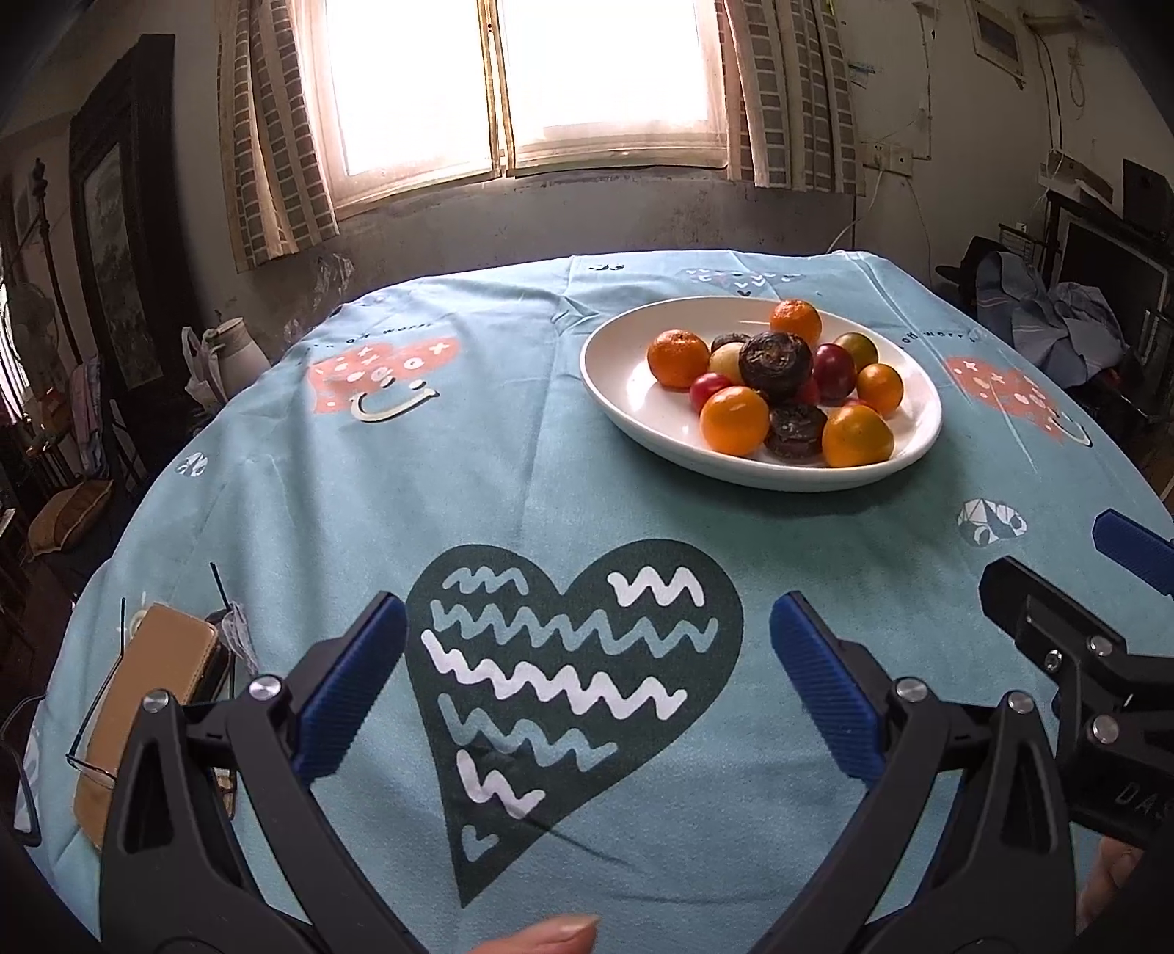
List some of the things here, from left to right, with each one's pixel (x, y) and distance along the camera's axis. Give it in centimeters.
1. blue gray cloth: [589, 707]; 14.9 cm
2. white oval plate: [614, 368]; 31.8 cm
3. orange citrus fruit: [676, 358]; 29.2 cm
4. small red tomato: [707, 384]; 26.6 cm
5. orange citrus fruit: [734, 421]; 22.7 cm
6. dark dried mushroom: [775, 365]; 24.0 cm
7. dark dried mushroom: [795, 432]; 22.8 cm
8. orange citrus fruit: [799, 318]; 32.6 cm
9. small red tomato: [808, 393]; 25.1 cm
10. small red tomato: [833, 368]; 26.2 cm
11. orange citrus fruit: [855, 435]; 20.0 cm
12. orange citrus fruit: [863, 351]; 27.9 cm
13. orange citrus fruit: [880, 387]; 25.1 cm

